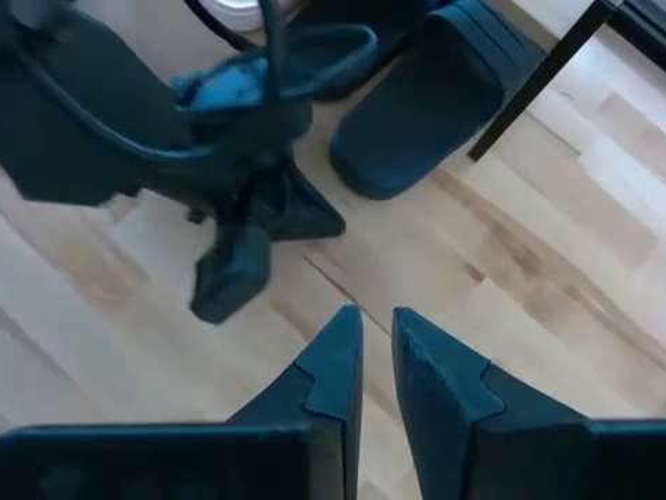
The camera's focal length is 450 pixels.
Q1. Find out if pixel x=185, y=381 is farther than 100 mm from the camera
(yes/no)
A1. yes

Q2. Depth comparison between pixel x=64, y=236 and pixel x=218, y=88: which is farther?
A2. pixel x=64, y=236

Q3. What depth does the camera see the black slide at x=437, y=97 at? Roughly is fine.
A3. approx. 356 mm

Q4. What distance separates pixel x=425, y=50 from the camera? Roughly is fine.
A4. approx. 365 mm

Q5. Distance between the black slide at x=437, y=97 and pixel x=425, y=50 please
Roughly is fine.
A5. approx. 43 mm

